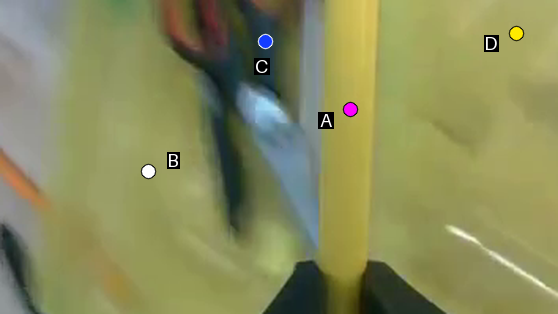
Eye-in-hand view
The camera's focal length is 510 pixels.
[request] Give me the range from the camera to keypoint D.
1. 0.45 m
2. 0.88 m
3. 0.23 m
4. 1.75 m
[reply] 3. 0.23 m
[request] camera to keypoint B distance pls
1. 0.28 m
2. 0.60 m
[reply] 1. 0.28 m
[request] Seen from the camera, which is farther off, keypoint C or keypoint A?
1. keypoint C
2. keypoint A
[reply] 1. keypoint C
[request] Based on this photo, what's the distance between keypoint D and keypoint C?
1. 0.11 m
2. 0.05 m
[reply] 1. 0.11 m
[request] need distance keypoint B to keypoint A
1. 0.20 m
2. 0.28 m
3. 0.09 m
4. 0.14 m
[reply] 1. 0.20 m
